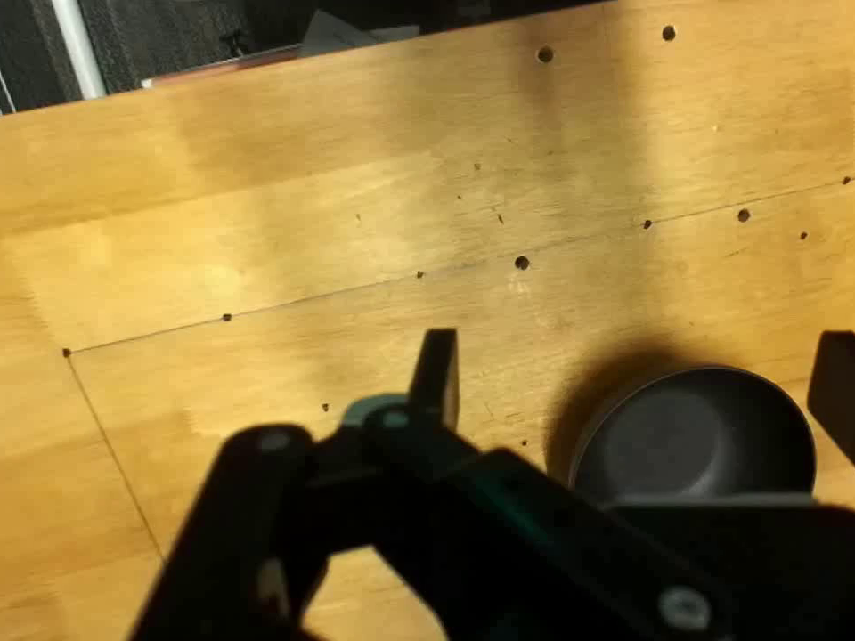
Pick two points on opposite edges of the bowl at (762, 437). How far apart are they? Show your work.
Actual size ≈ 16.4 cm
Opposite edges: (585, 438), (810, 431)
Size in pixels = √((810 - 585)² + (438 - 431)²) = 225 px
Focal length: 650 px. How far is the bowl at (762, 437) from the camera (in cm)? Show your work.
Depth = focal length × actual size / size in pixels = 650 × 16.4 / 225 = 47.4 cm
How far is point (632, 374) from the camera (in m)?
0.51
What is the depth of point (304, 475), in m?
0.10
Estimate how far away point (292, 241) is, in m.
0.46
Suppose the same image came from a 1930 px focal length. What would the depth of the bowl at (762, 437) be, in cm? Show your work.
Depth = focal length × actual size / size in pixels = 1930 × 16.4 / 225 = 140.7 cm
